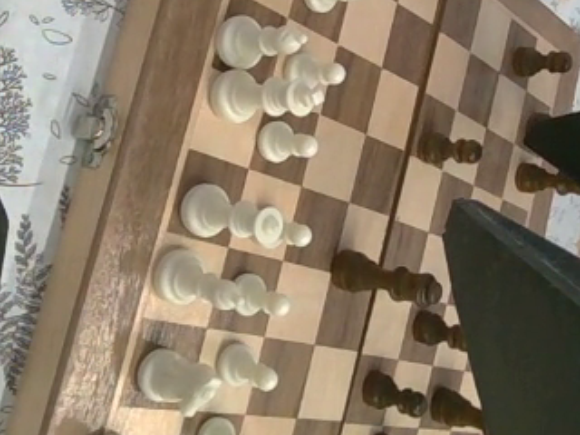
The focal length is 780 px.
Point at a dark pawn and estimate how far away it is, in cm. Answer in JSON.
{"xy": [381, 396], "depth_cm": 34.7}
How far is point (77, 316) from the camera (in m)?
0.256
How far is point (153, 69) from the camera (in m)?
0.269
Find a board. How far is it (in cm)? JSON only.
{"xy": [104, 319], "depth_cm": 26.0}
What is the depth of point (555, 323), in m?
0.098
